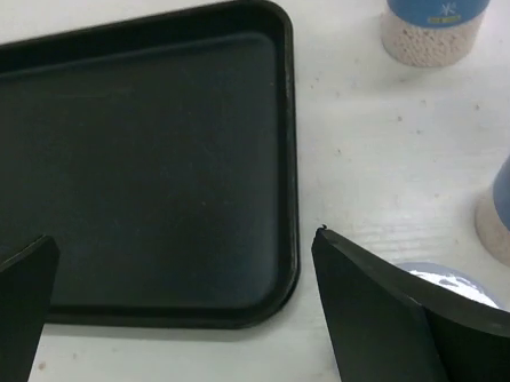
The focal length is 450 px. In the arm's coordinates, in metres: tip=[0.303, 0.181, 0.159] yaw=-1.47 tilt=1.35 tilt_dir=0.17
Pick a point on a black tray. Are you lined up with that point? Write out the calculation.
Black tray: pixel (134, 141)
Where the gripper would land if it went straight down: (259, 311)
Error right in the picture ≈ -0.089 m
Error up in the picture ≈ 0.137 m
Picture right, in the arm's axes = (cos(yaw), sin(yaw)) = (cos(-1.47), sin(-1.47)) = (0.101, -0.995)
Picture up, in the arm's axes = (-sin(yaw), cos(yaw)) = (0.995, 0.101)
Move = error right · picture right + error up · picture up = -0.089 · (0.101, -0.995) + 0.137 · (0.995, 0.101) = (0.127, 0.102) m
New position = tip + move = (0.303, 0.181) + (0.127, 0.102) = (0.430, 0.283) m
Distance to move = √(0.127² + 0.102²) = 0.163 m
Lined up (within 0.02 m)? 0.163 ≥ 0.02, so no
